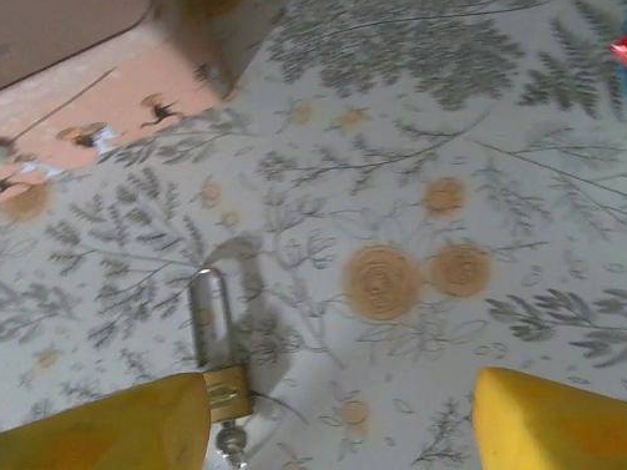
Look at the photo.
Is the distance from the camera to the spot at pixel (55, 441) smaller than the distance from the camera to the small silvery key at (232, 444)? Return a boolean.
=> True
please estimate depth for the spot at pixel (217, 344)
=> 26.5 cm.
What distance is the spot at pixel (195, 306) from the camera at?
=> 27.1 cm.
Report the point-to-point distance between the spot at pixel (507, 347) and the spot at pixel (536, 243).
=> 5.3 cm.
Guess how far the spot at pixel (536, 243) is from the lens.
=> 23.9 cm.
